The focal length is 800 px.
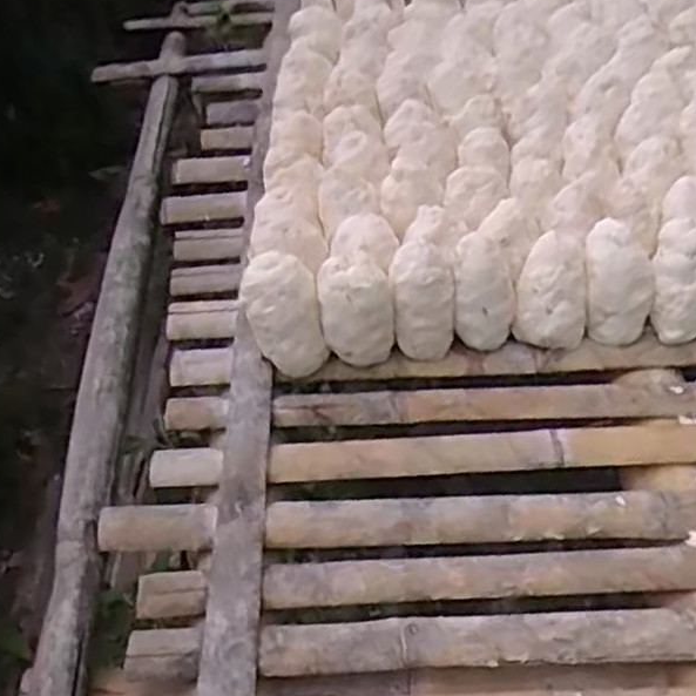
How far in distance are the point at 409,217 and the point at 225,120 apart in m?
0.39

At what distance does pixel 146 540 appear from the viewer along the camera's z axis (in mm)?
729

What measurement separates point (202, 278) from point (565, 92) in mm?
502

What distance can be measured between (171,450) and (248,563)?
160 millimetres

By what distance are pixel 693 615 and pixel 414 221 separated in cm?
46.4

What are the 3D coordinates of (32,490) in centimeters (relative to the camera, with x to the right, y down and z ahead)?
(-59.1, 26.7, 147.0)

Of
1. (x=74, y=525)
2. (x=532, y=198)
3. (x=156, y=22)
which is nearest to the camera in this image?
(x=74, y=525)

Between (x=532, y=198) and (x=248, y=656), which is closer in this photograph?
(x=248, y=656)

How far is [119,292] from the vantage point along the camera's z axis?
0.92 m

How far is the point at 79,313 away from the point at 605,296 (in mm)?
1368

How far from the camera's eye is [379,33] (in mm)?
1121

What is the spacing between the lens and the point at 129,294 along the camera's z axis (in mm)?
933

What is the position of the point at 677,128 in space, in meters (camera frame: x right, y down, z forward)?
(0.381, -0.253, 0.964)

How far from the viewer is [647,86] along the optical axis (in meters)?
1.02

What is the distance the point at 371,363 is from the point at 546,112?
1.316 feet

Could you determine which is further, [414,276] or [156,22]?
[156,22]

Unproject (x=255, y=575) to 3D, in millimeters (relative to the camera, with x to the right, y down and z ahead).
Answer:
(-82, 201, 694)

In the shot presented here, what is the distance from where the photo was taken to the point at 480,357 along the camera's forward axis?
2.823ft

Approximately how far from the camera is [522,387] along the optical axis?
841 mm

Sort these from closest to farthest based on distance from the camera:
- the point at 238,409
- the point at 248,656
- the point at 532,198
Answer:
the point at 248,656, the point at 238,409, the point at 532,198

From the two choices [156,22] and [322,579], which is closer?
[322,579]

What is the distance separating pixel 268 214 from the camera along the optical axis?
0.87 meters

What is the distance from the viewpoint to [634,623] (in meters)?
0.67
